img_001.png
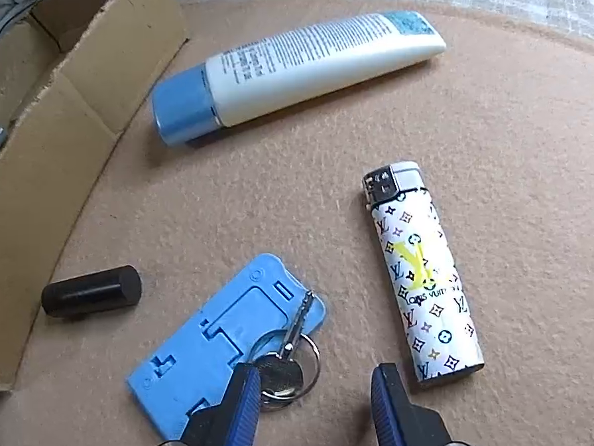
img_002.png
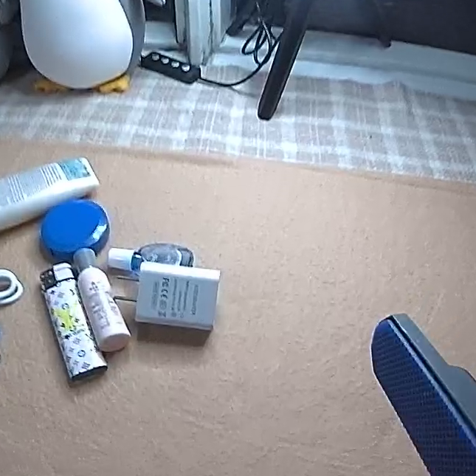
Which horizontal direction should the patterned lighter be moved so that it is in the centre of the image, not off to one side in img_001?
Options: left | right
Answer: left
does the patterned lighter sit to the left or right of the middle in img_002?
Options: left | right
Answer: left
